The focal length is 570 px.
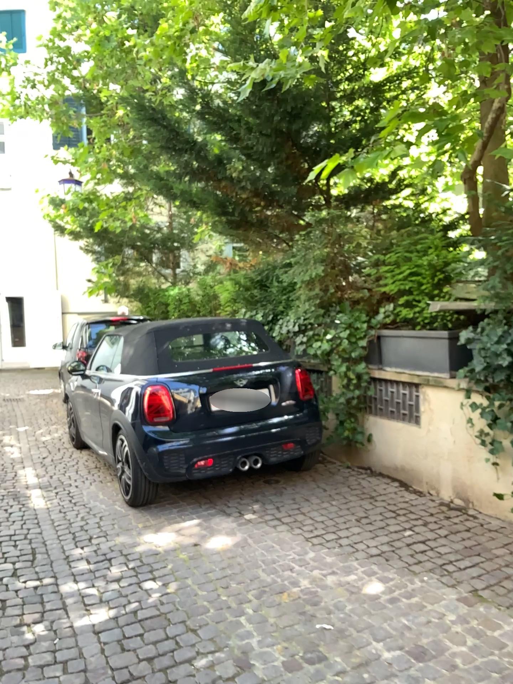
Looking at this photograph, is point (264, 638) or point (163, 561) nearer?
point (264, 638)

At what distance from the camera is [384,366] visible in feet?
15.7

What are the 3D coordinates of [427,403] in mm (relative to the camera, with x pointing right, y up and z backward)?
(1298, -485, -4383)

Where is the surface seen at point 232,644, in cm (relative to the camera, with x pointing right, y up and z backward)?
(-11, -133, -251)

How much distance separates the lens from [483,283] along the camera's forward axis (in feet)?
11.5

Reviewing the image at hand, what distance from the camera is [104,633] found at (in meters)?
2.66

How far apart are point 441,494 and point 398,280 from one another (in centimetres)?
169

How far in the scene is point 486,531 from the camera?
3.61 m

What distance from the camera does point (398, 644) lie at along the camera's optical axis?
96.3 inches

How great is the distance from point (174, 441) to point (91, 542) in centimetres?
87

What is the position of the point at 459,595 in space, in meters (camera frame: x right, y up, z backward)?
(1.00, -1.26, -2.83)

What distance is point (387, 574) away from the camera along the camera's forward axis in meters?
3.09

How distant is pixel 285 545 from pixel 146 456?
127cm

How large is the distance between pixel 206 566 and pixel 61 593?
79cm

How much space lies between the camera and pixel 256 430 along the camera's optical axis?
4.57m

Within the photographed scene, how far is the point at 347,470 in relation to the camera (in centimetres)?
500

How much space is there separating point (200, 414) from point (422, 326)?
1.86m

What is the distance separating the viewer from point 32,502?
181 inches

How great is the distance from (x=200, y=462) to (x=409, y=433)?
1.67 m
